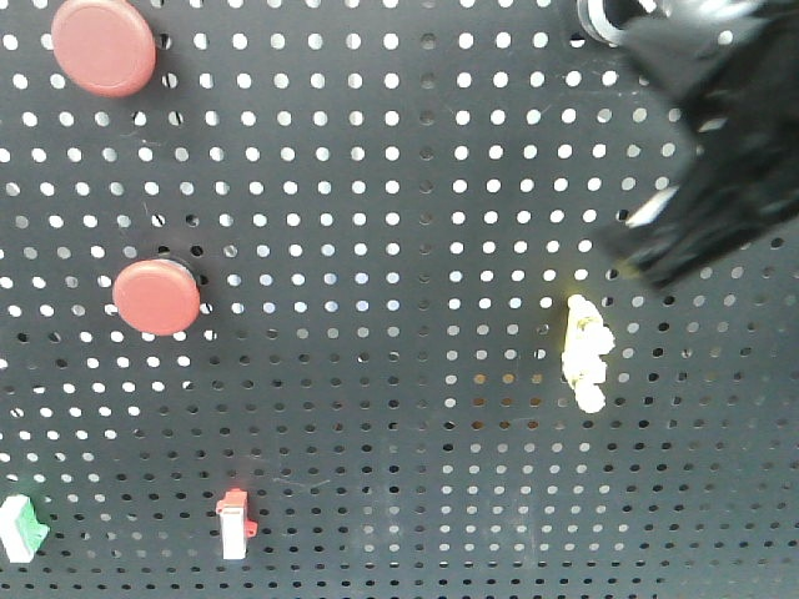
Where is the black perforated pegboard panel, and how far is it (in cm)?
(281, 313), 31.5 cm
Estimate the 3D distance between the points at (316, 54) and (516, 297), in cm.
15.0
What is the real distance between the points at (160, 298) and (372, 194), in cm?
10.9
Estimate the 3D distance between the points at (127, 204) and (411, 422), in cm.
18.7
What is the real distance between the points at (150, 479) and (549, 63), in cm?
31.2
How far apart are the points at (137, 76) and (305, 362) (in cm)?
15.8
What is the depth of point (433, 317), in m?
0.320
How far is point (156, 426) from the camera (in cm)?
34.5
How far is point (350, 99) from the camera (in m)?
0.270
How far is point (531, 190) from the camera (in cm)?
28.9
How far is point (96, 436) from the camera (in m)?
0.346
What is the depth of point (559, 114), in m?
0.275
